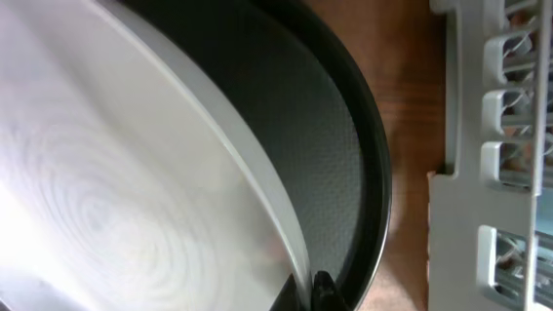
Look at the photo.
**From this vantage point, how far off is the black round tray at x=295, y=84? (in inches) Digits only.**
10.3

